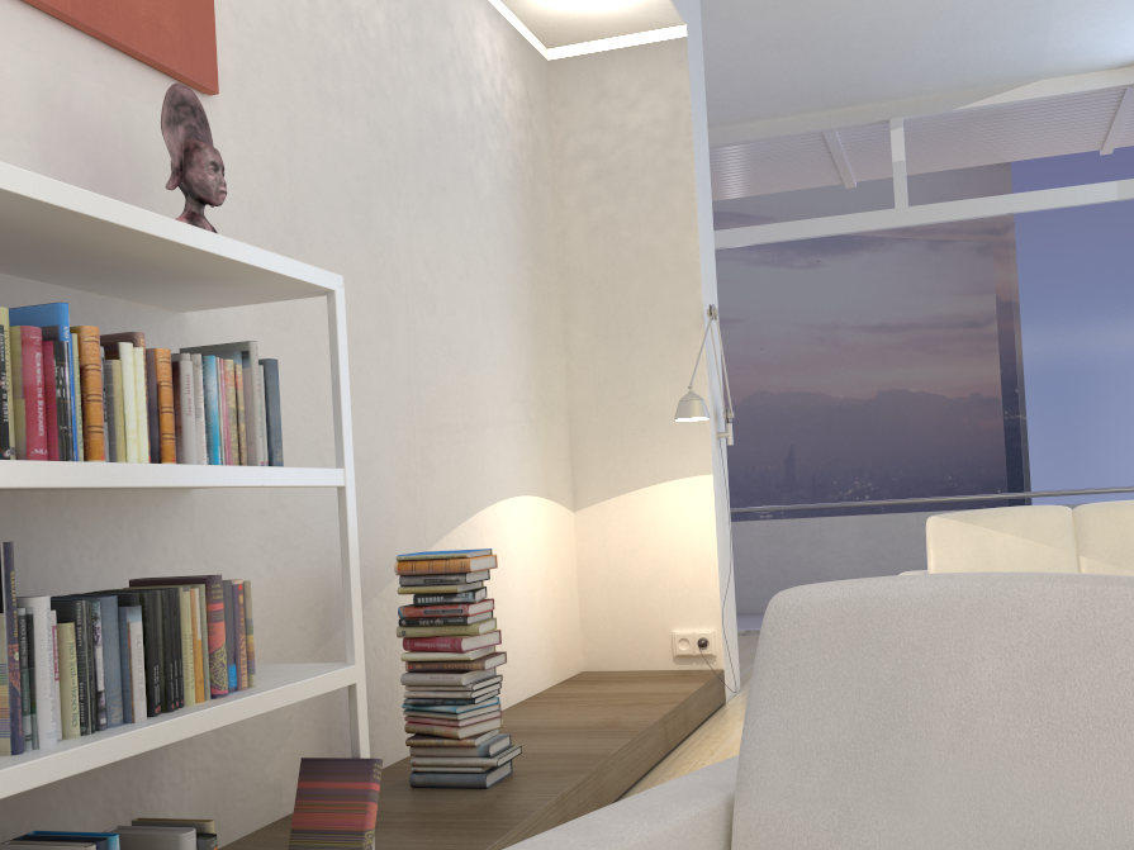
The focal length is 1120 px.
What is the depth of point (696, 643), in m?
5.33
